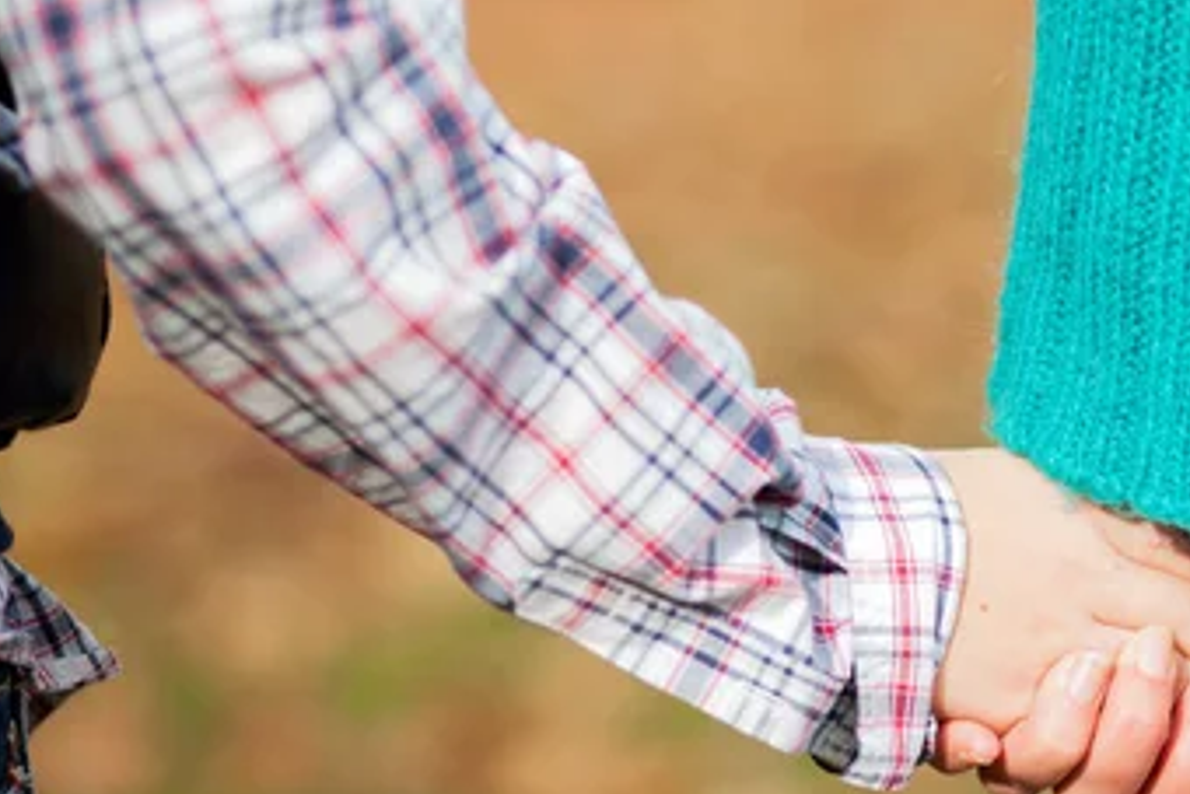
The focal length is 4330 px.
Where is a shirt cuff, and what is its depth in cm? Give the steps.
Pixel: (890, 606)
Endpoints: (883, 788), (897, 449)
Apparent span = √((897 − 883)² + (788 − 449)²) = 339 px
Actual span ≈ 9.4 cm
Distance from the camera = focal length × actual span / apparent span = 4330 × 9.4 / 339 = 120.1 cm
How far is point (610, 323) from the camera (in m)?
1.116
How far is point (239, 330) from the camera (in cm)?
105.9
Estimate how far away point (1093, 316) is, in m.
1.139
